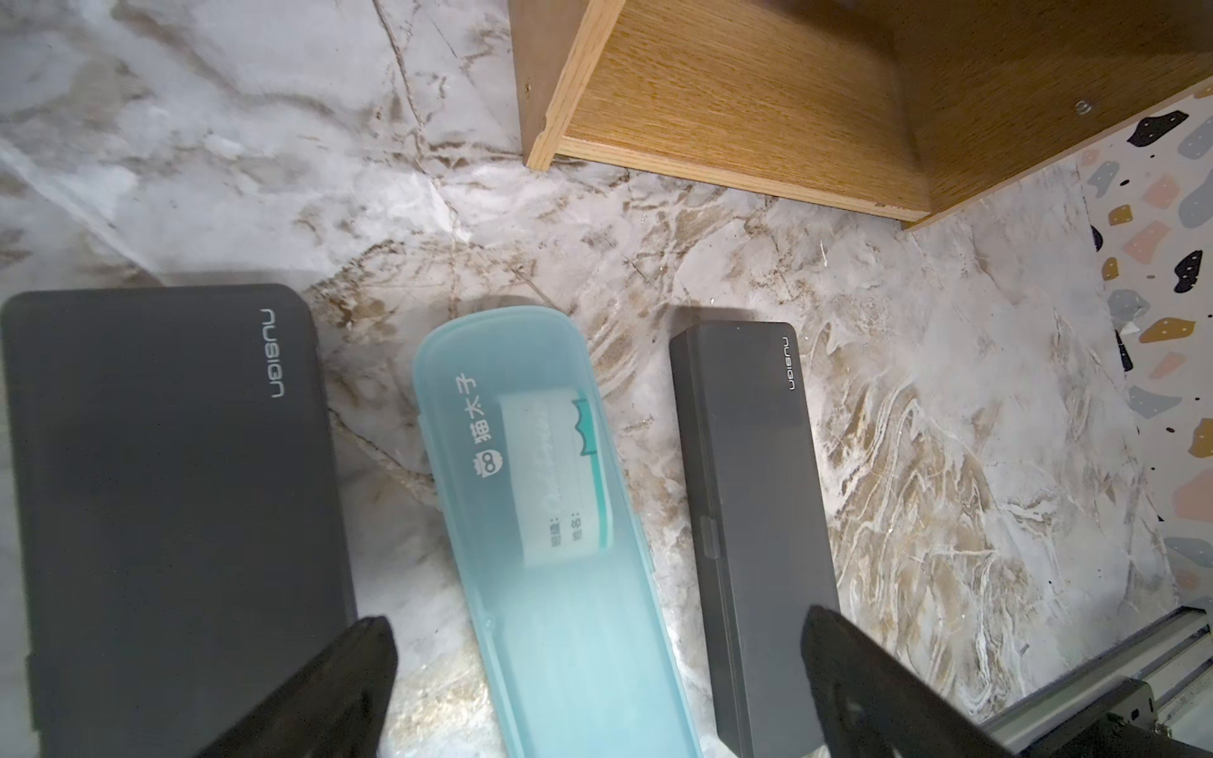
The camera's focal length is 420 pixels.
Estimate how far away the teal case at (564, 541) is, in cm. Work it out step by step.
Actual size ≈ 7.5 cm
Edges: (459, 569), (638, 522)
Size in the image = √((638 - 459)² + (569 - 522)²) = 185 px
Depth = focal length · actual size / size in the image = 420 · 7.5 / 185 = 17.0 cm
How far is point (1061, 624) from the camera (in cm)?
35.1
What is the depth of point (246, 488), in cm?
12.6
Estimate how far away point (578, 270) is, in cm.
21.3
